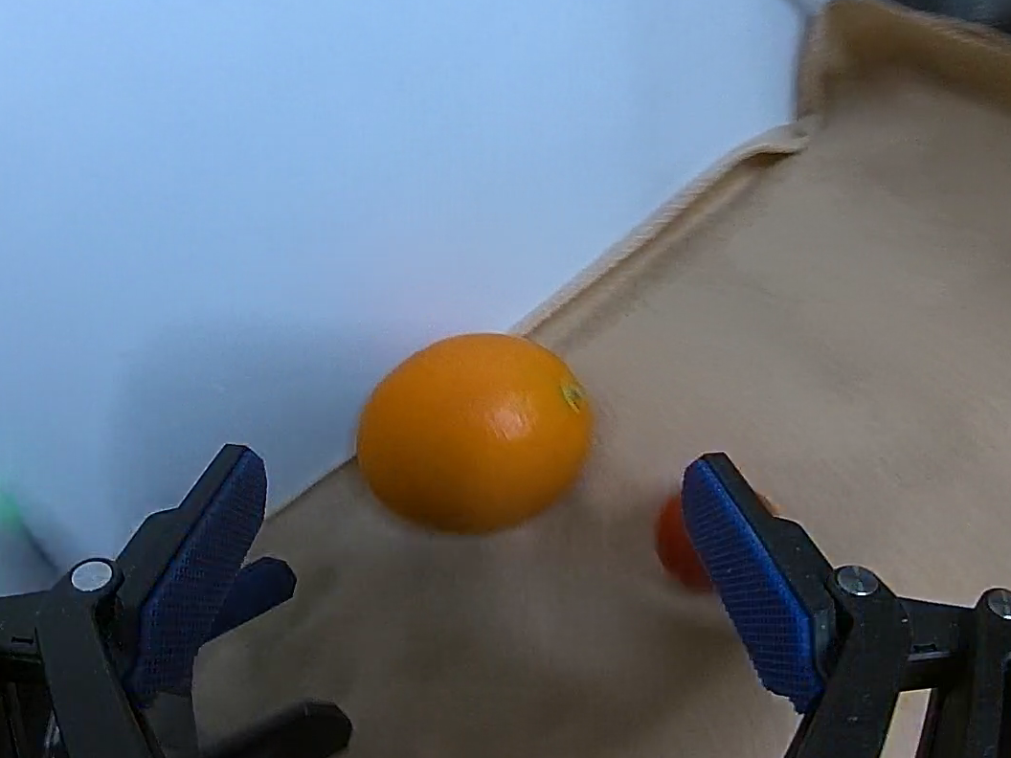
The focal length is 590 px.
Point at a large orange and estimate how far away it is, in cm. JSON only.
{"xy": [473, 437], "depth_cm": 15.9}
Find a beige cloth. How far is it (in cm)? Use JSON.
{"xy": [952, 329], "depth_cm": 12.1}
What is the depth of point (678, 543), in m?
0.131
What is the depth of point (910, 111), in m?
0.152
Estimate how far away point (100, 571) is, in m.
0.068
